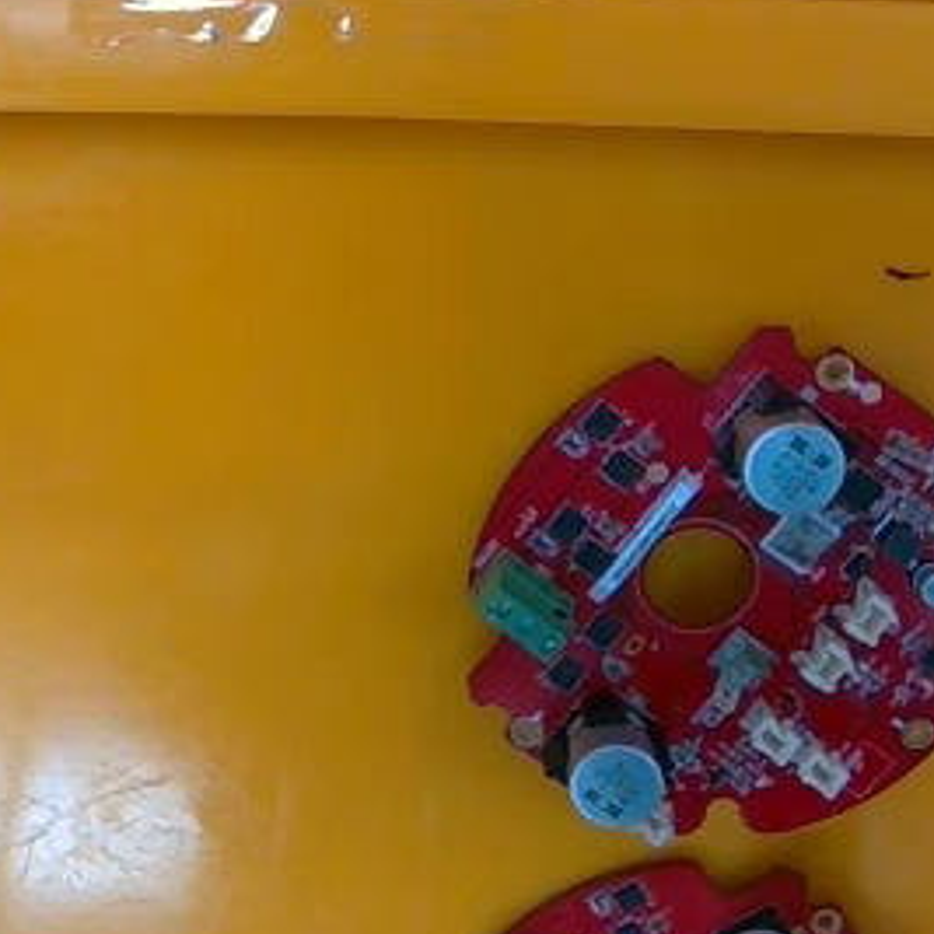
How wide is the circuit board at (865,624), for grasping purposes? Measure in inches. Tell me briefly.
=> Somewhere near 3 inches.
